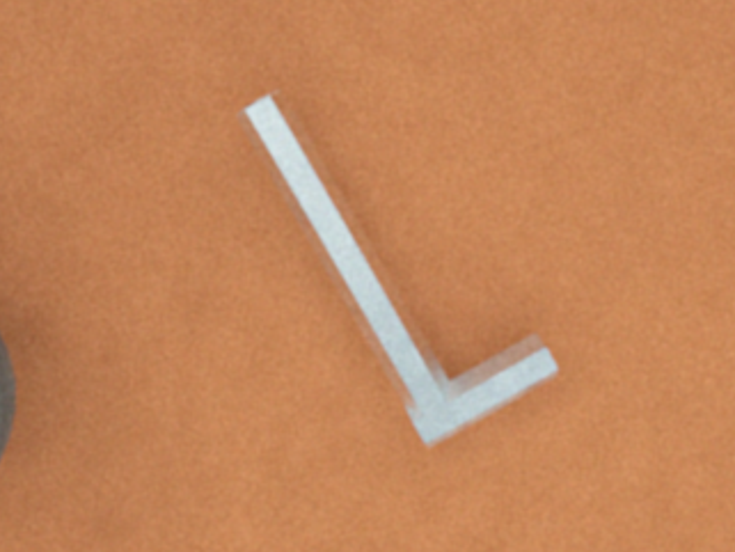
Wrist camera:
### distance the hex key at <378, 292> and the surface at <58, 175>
60 millimetres

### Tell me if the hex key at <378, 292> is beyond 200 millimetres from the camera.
no

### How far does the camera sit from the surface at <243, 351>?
165 millimetres

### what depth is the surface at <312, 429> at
167 millimetres

